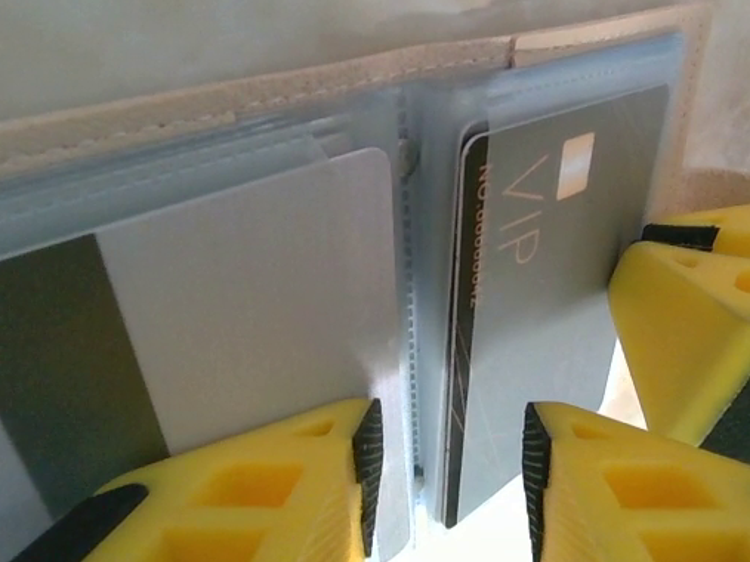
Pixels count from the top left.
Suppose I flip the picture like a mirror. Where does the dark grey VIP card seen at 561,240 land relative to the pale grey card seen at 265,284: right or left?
left
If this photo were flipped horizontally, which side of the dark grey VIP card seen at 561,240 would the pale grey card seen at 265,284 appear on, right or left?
right
